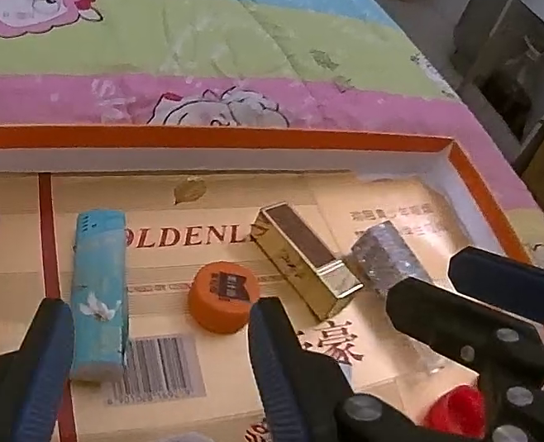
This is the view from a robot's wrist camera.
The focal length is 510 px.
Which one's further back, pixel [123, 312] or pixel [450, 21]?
pixel [450, 21]
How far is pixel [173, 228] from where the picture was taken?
9.6 inches
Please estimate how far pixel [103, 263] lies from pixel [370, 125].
9.4 inches
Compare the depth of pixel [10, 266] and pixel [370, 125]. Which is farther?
pixel [370, 125]
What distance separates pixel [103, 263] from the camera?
7.8 inches
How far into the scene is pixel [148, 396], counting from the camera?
7.2 inches
